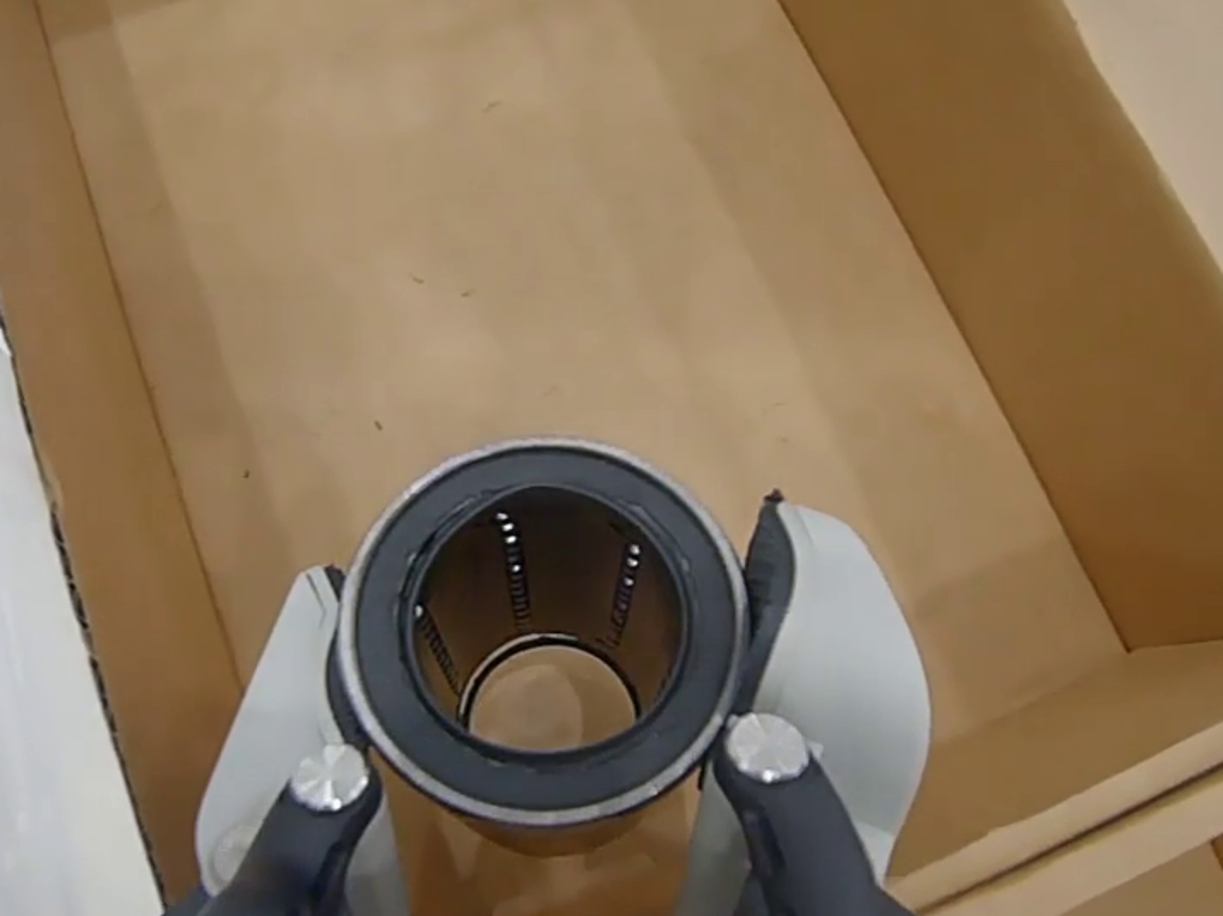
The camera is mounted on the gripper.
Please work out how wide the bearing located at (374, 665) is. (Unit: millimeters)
52 millimeters

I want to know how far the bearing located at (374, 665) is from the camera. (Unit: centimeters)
10.5 centimeters

